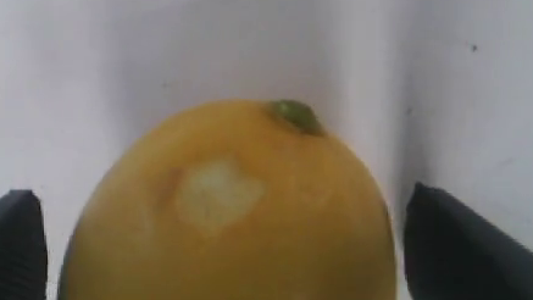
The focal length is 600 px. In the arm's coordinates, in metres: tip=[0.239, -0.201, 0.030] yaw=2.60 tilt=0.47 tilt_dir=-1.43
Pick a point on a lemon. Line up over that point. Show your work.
Lemon: at (226, 257)
Going straight down, the gripper lands at: (226, 231)
Offset right in the image ≈ 0.010 m
Offset up in the image ≈ 0.006 m (measured parallel to the ground, though from here the point appears below the landing spot)
Image right, in the arm's axes = (cos(yaw), sin(yaw)) = (cos(2.60), sin(2.60)) = (-0.857, 0.516)
Image up, in the arm's axes = (-sin(yaw), cos(yaw)) = (-0.516, -0.857)
Move = offset right * image right + offset up * image up = 0.010 * (-0.857, 0.516) + 0.006 * (-0.516, -0.857) = (-0.012, 0.000) m
Target = tip + move = (0.239, -0.201) + (-0.012, 0.000) = (0.227, -0.201) m
Length of the move = sqrt((-0.012)^2 + 0.000^2) = 0.012 m
Already lined up (within 0.02 m)? 0.012 < 0.02, so yes
